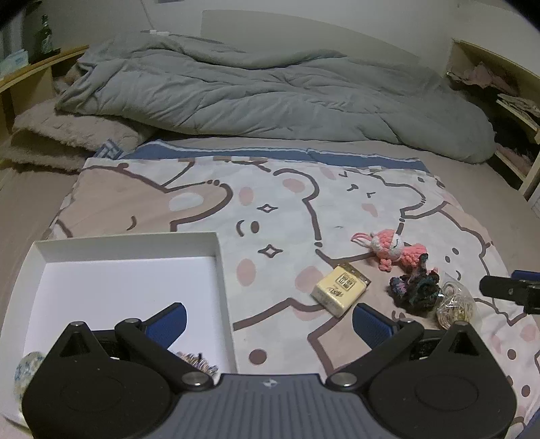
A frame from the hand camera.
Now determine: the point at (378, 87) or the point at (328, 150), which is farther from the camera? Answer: point at (378, 87)
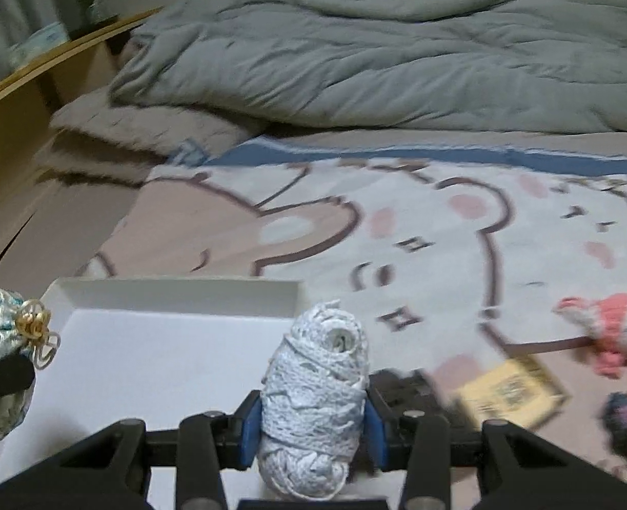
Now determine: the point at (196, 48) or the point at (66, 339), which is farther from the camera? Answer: point at (196, 48)
